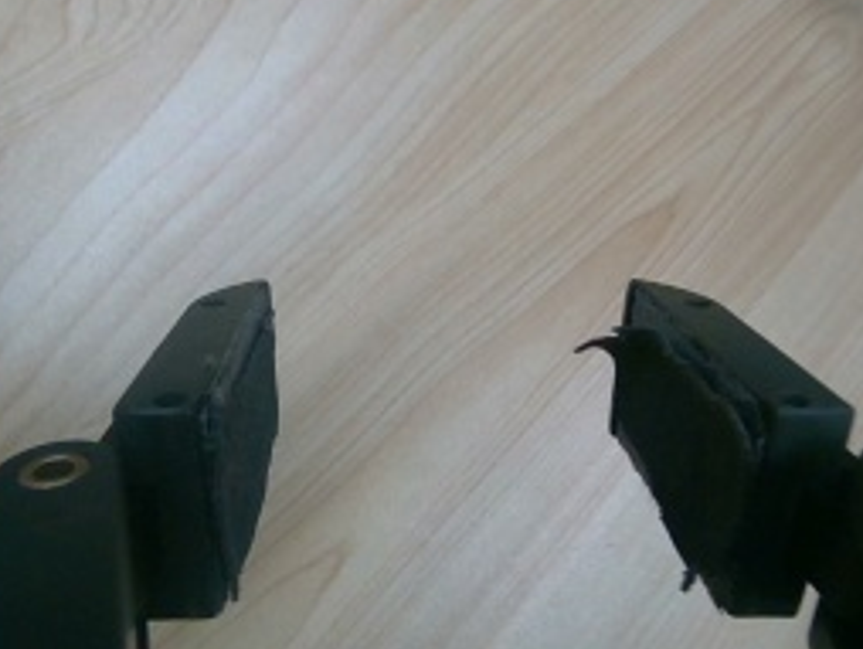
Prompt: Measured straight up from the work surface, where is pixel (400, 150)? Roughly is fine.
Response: roughly 0 in

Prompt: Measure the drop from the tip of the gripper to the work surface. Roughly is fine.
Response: roughly 3 in

